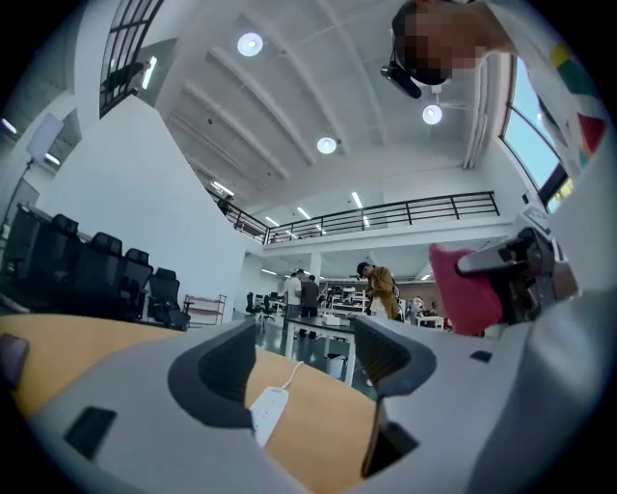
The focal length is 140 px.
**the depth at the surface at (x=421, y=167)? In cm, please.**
371.2

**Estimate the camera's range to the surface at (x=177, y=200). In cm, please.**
213.7

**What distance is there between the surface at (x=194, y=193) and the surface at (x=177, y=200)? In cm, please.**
37.9

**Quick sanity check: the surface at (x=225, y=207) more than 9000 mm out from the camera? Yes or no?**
No.

